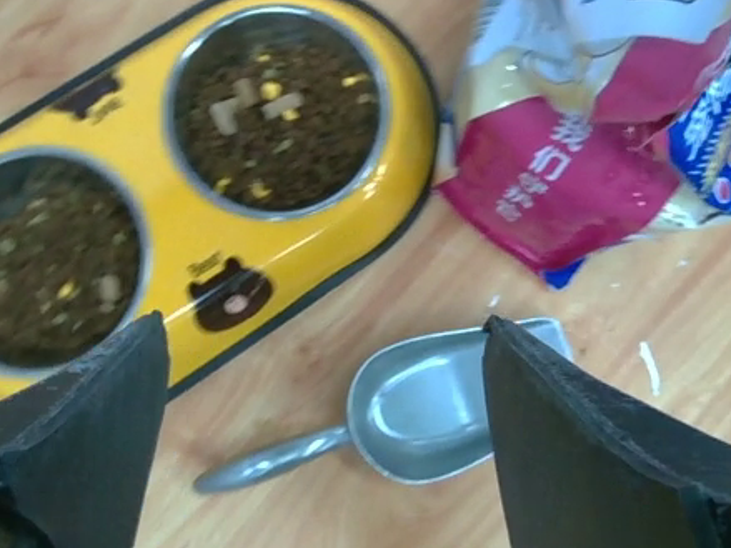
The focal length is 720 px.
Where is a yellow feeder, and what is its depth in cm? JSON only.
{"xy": [238, 264], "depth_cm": 42.5}
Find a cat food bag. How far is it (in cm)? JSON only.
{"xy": [680, 5], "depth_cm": 23.3}
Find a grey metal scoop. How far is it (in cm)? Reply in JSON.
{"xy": [415, 430], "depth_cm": 44.2}
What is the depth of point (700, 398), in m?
0.452
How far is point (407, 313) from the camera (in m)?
0.464
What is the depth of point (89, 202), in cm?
44.3
